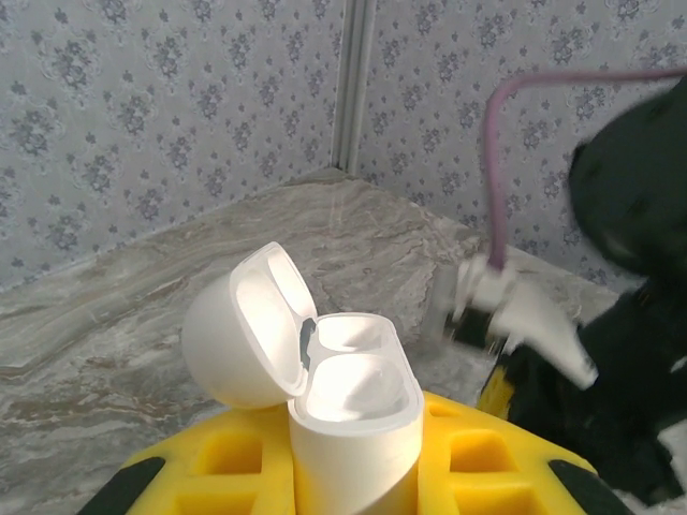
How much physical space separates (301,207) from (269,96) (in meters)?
0.19

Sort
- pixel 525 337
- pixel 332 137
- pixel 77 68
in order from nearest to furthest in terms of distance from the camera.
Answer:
pixel 525 337
pixel 77 68
pixel 332 137

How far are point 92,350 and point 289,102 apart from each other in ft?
1.67

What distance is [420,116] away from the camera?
782 mm

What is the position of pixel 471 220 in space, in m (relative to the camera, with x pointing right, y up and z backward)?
(0.233, 0.072, -0.799)

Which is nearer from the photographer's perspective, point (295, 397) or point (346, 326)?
point (295, 397)

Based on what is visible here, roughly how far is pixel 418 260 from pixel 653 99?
0.49 meters

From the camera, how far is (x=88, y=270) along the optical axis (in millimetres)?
527

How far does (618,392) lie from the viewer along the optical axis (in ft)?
0.62

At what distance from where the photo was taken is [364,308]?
529 millimetres

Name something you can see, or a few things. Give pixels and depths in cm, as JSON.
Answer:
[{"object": "white charging case", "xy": [353, 413], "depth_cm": 6.6}]

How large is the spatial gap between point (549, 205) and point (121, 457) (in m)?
0.68

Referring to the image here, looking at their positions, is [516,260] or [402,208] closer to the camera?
[516,260]

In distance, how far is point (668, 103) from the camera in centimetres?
13.9

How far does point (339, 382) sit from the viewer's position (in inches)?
2.86

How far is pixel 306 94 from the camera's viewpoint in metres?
0.77

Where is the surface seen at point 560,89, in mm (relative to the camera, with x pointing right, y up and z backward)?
(316, 251, -621)

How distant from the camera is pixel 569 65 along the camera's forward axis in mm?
603
